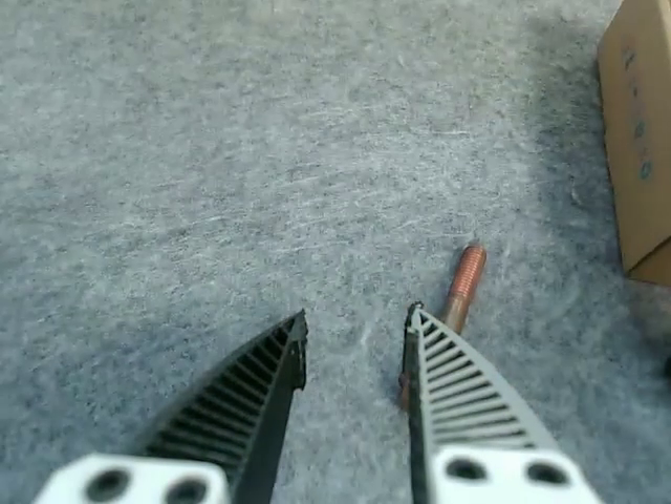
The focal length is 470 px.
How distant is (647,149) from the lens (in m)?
0.194

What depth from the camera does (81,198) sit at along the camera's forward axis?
0.212 meters

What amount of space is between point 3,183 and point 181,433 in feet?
0.622

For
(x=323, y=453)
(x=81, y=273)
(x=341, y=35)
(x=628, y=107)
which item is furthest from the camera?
(x=341, y=35)

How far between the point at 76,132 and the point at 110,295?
0.093m

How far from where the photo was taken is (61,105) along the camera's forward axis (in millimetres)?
240

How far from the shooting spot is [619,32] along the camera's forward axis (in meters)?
0.236

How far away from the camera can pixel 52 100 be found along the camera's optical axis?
24.1 centimetres

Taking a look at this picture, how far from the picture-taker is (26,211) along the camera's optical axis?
208mm

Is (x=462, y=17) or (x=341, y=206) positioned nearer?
(x=341, y=206)

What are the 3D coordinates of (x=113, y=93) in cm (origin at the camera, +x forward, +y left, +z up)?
(24.4, 11.4, 8.1)

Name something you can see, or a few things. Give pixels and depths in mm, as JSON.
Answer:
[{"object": "bolt", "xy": [461, 289], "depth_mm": 184}]

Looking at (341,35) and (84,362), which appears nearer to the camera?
(84,362)

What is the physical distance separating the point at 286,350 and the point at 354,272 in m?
0.087

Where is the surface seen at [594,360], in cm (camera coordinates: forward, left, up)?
(18.0, -9.8, -4.1)

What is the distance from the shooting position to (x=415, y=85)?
0.830 feet

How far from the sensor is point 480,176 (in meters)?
0.223

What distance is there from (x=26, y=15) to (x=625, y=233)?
0.338m
